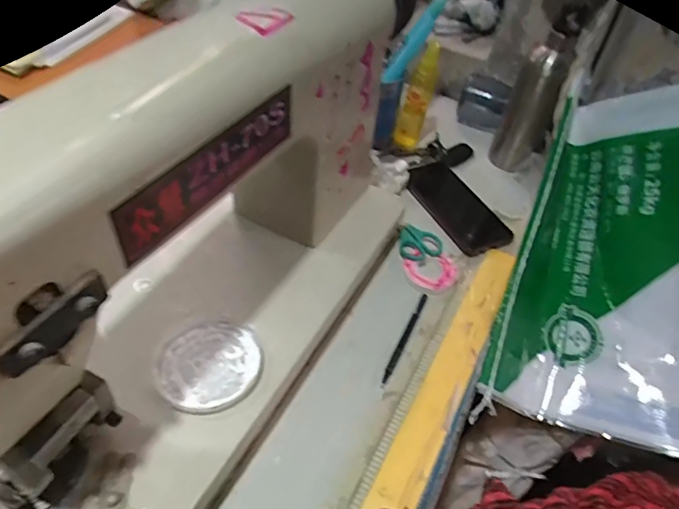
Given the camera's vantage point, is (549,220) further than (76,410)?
Yes

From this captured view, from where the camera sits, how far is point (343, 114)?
1.498 feet

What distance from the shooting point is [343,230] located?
55.5 cm

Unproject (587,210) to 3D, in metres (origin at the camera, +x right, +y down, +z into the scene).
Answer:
(0.330, -0.058, 0.671)

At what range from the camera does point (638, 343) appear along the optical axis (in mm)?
578

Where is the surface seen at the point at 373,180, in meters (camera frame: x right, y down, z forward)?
(0.044, -0.095, 0.648)

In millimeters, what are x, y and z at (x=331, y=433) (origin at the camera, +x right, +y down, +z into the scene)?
(-7, 165, 463)

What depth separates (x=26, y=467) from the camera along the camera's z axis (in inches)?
12.04

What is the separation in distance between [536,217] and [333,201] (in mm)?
244

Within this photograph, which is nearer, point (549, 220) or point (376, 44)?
point (376, 44)

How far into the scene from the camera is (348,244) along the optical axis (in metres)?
0.554

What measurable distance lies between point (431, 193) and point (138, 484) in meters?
0.602

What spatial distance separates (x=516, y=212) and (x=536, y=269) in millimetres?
80

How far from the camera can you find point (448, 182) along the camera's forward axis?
29.77 inches

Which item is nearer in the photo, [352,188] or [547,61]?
[352,188]

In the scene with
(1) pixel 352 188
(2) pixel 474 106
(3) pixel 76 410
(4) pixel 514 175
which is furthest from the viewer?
(2) pixel 474 106

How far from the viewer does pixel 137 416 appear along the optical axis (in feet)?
1.306

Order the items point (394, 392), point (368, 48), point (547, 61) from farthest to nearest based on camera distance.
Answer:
point (547, 61) → point (394, 392) → point (368, 48)

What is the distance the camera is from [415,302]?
0.562m

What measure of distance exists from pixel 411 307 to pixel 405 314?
11 millimetres

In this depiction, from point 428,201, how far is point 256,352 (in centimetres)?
48.1

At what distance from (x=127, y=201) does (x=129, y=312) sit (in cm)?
24.1

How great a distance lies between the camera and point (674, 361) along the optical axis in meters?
0.560
